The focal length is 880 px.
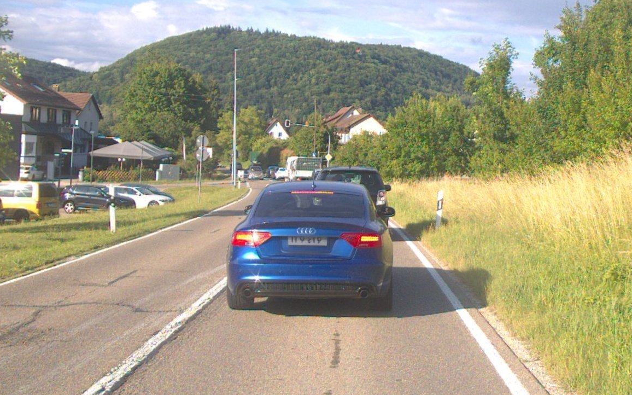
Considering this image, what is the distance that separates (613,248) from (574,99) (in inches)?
568

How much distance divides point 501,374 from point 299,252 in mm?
2870

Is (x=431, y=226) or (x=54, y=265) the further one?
(x=431, y=226)

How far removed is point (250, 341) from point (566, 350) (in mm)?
2859

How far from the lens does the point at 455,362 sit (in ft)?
23.4

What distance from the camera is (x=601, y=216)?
43.9 feet

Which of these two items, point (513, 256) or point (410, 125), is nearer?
point (513, 256)

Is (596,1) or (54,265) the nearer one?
(54,265)

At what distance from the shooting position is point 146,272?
13.4 m

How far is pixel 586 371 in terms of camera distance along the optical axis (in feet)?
21.3

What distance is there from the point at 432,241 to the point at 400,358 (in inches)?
442

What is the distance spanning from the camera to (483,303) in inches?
416

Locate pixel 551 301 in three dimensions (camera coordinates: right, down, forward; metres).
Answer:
(2.57, 1.09, 9.49)

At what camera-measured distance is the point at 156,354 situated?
7.53 meters

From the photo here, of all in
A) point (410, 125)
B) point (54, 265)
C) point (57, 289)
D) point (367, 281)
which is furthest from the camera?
point (410, 125)

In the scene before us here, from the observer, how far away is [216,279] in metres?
12.6

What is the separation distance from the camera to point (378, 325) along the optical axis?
886 cm

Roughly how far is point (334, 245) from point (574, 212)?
8.09 meters

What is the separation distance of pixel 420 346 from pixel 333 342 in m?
0.83

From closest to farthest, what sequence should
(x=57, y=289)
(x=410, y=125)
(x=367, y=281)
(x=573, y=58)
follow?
(x=367, y=281), (x=57, y=289), (x=573, y=58), (x=410, y=125)

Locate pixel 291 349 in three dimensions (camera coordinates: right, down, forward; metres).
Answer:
(-0.21, 1.25, 7.71)

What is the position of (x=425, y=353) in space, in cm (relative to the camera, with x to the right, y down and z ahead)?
(94, 127, 756)

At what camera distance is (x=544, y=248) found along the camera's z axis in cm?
1429
